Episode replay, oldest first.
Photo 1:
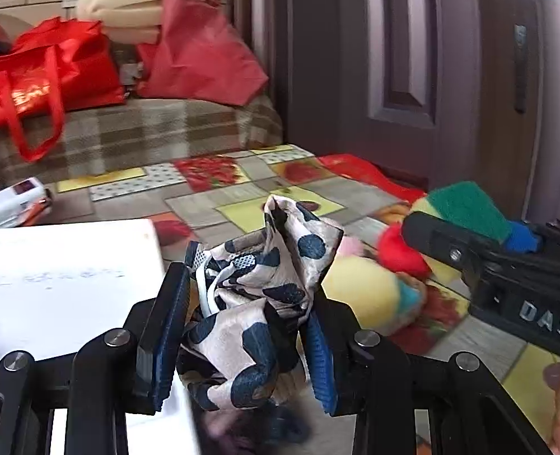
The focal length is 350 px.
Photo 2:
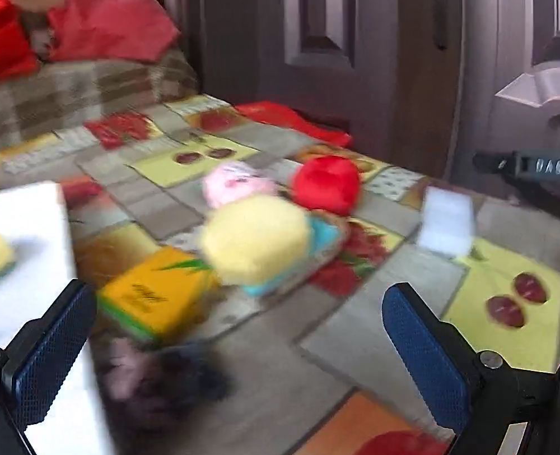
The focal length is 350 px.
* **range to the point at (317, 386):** 177 millimeters
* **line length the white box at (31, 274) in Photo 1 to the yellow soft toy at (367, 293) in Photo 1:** 313 millimeters
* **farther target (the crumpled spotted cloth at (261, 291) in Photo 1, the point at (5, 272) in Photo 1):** The point at (5, 272) in Photo 1
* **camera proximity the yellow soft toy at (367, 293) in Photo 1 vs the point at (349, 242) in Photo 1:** The yellow soft toy at (367, 293) in Photo 1
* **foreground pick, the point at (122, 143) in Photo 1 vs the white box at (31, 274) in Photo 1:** The white box at (31, 274) in Photo 1
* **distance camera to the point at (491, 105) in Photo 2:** 541 millimeters
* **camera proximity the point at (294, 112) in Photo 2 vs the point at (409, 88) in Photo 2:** The point at (409, 88) in Photo 2
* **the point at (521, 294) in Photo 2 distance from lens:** 236 millimeters
